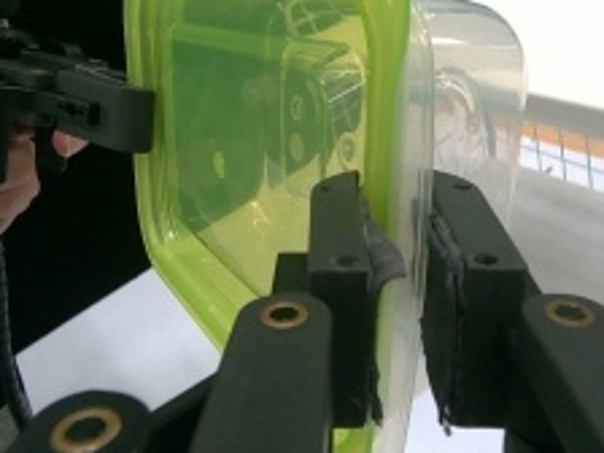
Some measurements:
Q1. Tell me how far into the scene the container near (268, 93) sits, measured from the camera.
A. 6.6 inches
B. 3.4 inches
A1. A.

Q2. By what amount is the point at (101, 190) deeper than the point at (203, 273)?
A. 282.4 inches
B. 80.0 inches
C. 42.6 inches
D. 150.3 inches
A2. C.

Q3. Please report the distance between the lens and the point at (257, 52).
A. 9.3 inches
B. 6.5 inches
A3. B.

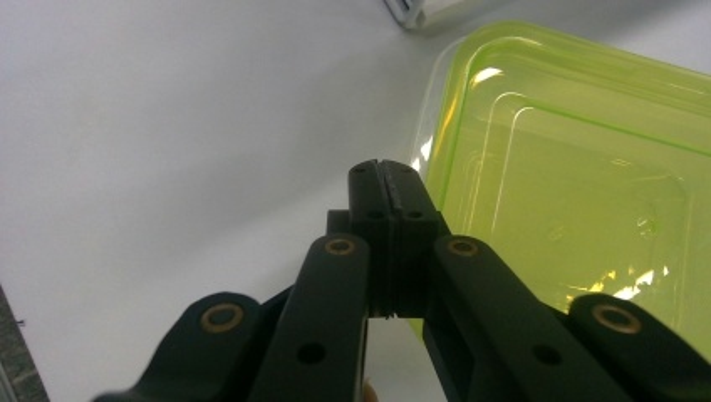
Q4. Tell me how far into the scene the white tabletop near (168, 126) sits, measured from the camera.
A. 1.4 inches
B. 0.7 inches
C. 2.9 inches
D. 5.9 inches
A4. D.

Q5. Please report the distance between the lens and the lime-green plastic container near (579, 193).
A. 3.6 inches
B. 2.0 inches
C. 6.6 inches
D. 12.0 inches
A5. C.

